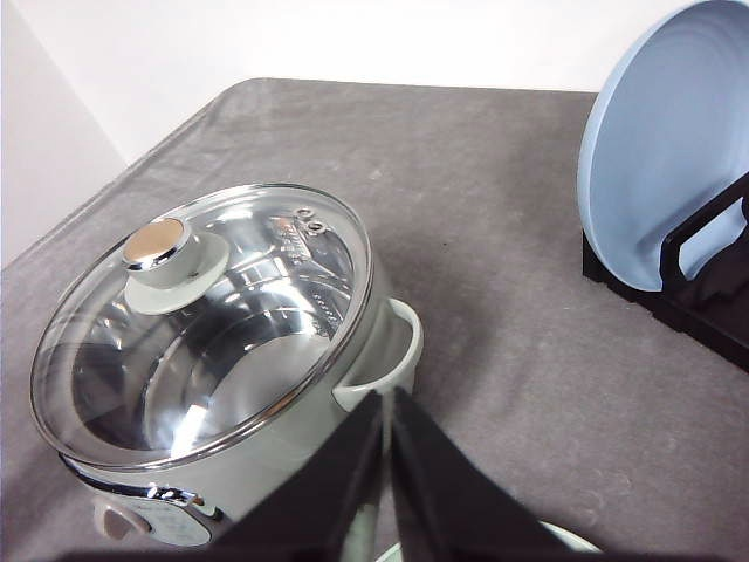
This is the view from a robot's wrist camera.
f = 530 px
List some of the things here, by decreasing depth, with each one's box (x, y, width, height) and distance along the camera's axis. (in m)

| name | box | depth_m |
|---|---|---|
| white electric cooking pot | [32, 184, 390, 362] | 0.457 |
| black dish rack | [583, 173, 166, 199] | 0.396 |
| light blue plate | [577, 0, 172, 292] | 0.386 |

